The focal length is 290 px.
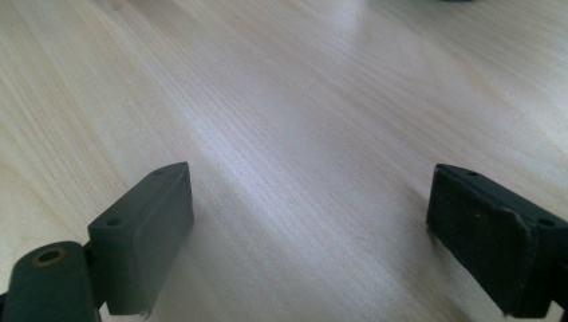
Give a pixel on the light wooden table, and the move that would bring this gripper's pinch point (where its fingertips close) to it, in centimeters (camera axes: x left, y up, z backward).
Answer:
(302, 101), offset (0.1, 3.2, -1.5)

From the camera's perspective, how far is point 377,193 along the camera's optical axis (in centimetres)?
10.8

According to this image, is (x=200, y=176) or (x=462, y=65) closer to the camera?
(x=200, y=176)

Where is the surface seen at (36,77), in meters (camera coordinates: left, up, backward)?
(0.114, 0.039, -0.134)

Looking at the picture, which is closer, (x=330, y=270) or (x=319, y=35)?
(x=330, y=270)

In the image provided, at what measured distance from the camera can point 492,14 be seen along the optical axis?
154 mm

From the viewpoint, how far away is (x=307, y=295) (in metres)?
0.092

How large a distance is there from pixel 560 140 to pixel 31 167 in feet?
0.688

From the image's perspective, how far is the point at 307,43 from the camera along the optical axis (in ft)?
0.472

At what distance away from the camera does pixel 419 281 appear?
9.4cm

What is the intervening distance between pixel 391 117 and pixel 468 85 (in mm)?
42

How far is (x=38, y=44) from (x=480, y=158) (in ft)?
0.687

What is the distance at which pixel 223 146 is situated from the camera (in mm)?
117

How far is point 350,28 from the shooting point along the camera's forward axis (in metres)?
0.149

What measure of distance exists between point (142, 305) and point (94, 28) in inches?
5.84

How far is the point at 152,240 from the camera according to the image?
6.5 centimetres

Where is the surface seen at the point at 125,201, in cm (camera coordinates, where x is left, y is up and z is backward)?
(3.7, -1.0, -6.8)

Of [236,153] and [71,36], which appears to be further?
[71,36]
